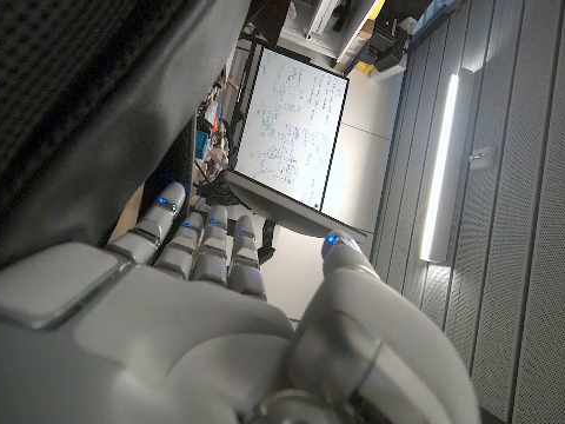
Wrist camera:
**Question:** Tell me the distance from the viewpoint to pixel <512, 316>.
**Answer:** 1367 millimeters.

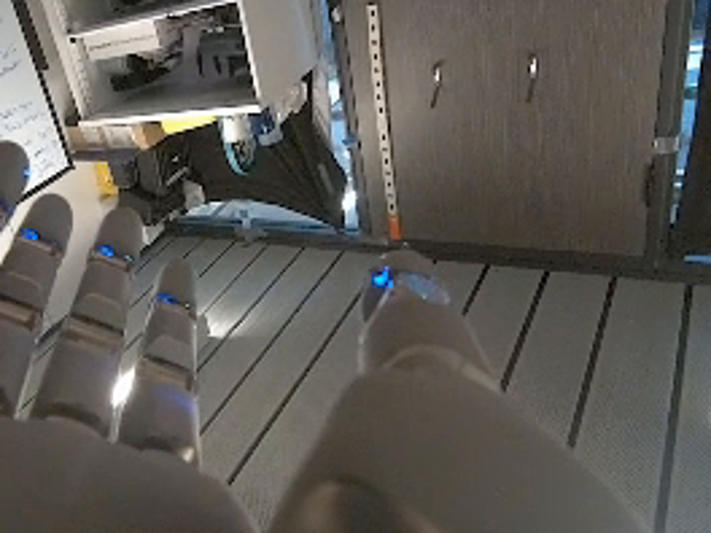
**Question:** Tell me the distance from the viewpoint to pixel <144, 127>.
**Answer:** 2459 millimeters.

